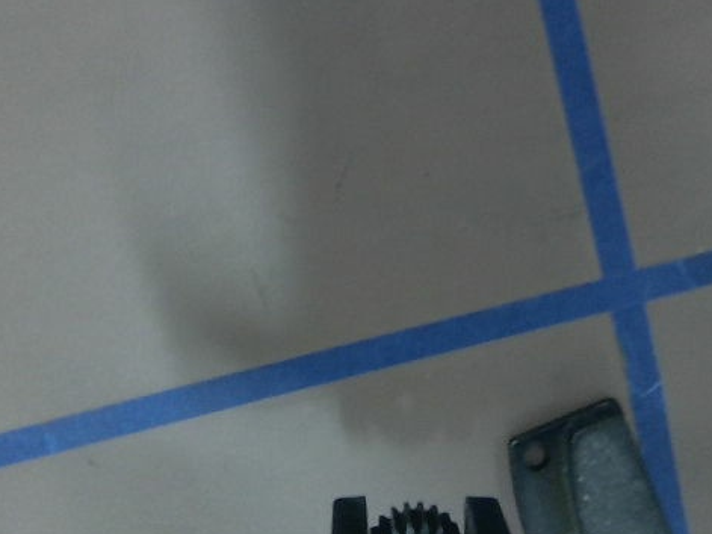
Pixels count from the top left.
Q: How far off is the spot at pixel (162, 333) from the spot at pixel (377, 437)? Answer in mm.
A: 69 mm
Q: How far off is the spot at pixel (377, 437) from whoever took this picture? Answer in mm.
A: 206 mm
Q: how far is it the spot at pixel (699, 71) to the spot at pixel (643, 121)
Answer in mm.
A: 20 mm
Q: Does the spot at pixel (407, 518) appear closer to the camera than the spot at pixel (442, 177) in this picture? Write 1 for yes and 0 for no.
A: 1
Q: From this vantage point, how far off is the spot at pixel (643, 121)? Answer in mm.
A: 196 mm
